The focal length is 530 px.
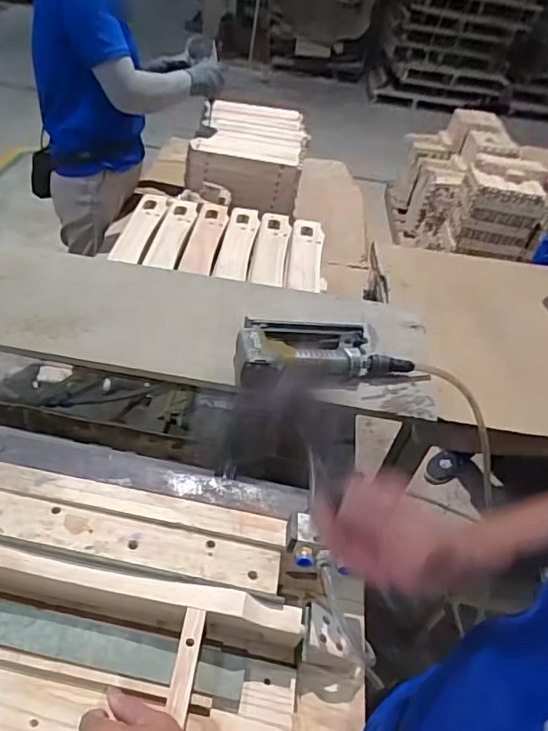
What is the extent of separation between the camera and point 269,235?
1.312 m

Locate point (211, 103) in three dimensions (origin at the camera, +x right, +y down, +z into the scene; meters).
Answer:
(-0.199, -0.713, 1.663)

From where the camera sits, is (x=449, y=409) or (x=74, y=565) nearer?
(x=74, y=565)

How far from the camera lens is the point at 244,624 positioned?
0.515 m

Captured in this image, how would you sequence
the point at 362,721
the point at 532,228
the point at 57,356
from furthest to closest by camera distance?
the point at 532,228 → the point at 57,356 → the point at 362,721

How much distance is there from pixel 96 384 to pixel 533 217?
1.968 metres

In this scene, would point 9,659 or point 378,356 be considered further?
point 378,356

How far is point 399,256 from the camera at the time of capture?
133.8cm

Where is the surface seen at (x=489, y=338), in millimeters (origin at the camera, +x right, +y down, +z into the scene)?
(427, -38, 1199)

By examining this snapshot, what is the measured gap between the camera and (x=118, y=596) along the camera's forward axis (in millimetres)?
504

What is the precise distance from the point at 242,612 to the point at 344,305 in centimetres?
54.0

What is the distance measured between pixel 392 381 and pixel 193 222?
71.2 cm

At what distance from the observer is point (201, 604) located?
0.508 m

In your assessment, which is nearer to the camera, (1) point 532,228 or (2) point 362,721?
(2) point 362,721

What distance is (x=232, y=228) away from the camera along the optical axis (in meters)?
1.294

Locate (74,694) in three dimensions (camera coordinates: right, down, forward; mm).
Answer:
(-199, 328, 454)

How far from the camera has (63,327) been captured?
772mm

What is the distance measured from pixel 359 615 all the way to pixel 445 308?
783 mm

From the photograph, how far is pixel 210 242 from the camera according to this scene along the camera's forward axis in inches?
49.34

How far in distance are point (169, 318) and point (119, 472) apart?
0.282m

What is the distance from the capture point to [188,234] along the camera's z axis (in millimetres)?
1280

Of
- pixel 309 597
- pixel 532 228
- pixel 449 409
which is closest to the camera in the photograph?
pixel 309 597

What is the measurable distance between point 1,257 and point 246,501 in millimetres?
598
